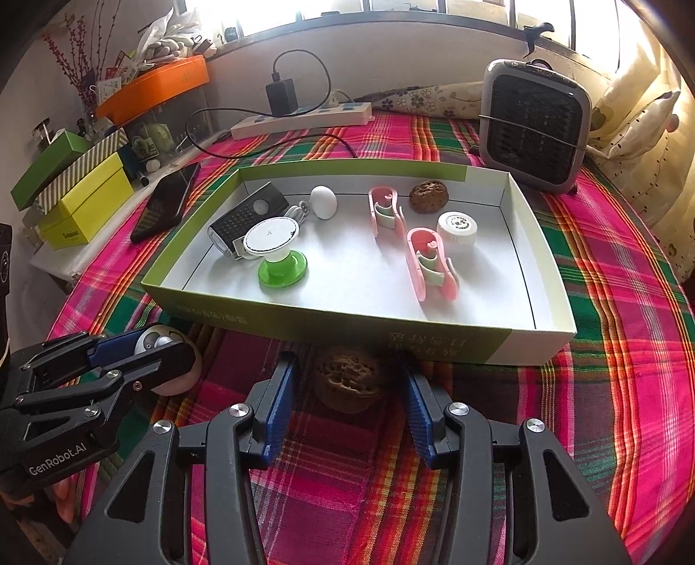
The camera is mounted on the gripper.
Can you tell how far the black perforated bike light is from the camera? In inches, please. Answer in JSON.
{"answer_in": 7.2}
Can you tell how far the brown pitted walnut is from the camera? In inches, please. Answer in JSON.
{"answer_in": 7.0}
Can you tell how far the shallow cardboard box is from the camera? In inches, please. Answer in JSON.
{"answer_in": 3.8}
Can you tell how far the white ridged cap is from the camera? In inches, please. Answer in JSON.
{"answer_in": 6.1}
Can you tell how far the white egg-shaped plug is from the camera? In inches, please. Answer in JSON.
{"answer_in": 7.4}
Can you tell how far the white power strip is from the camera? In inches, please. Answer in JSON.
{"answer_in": 14.6}
